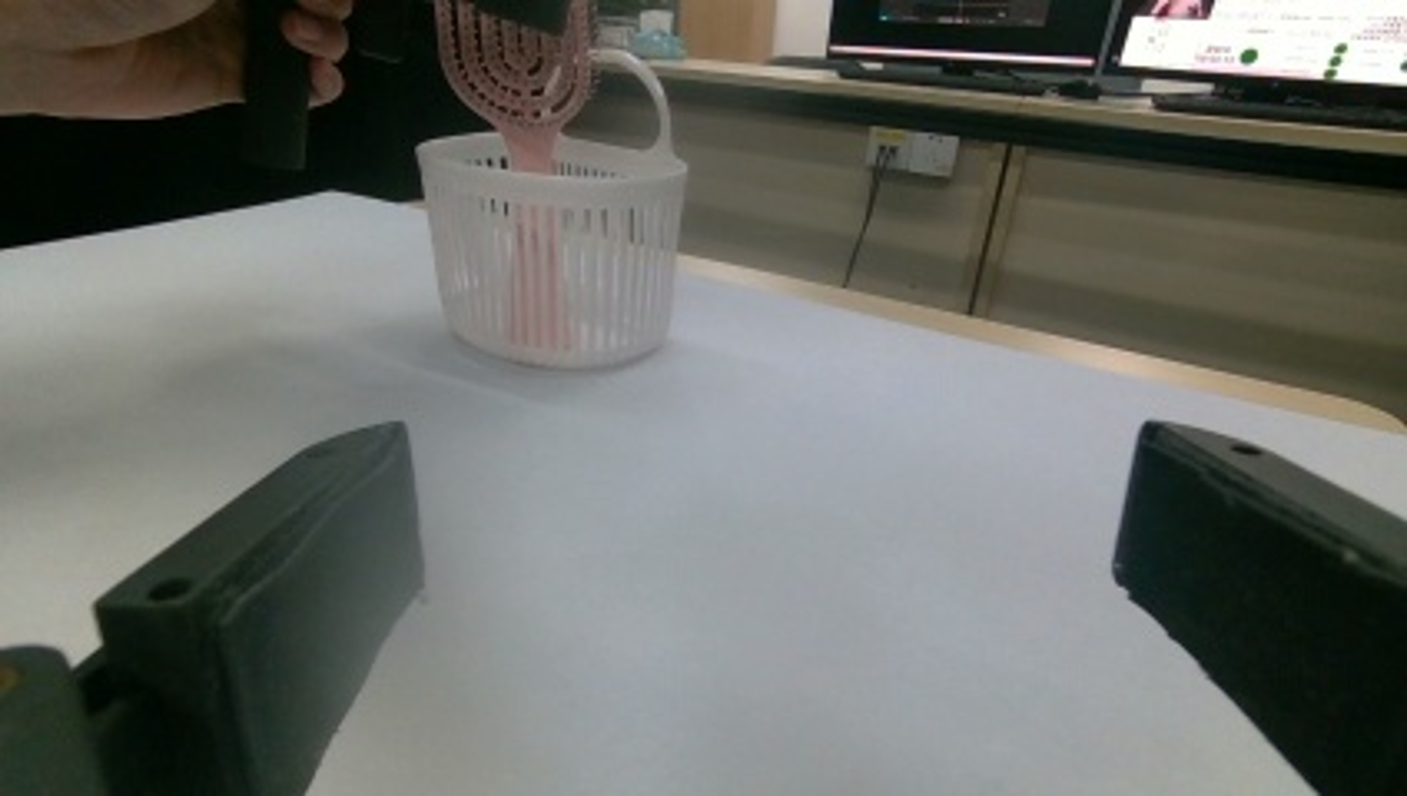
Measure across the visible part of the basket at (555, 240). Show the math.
Real size ≈ 12.4 cm
Edge pixels: (433, 234), (683, 195)
Size in pixels = √((683 − 433)² + (234 − 195)²) = 253 px
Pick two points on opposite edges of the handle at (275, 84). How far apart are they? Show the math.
Real size ≈ 2.3 cm
Edge pixels: (247, 84), (306, 84)
Size in pixels = 306 − 247 = 59 px
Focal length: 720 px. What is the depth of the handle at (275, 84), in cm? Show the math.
Depth = focal length × real size / size in pixels = 720 × 2.3 / 59 = 28.1 cm
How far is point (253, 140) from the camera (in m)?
0.30
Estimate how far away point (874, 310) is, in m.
0.53
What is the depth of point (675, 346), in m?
0.38
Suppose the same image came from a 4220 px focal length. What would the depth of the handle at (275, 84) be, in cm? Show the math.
Depth = focal length × real size / size in pixels = 4220 × 2.3 / 59 = 164.5 cm
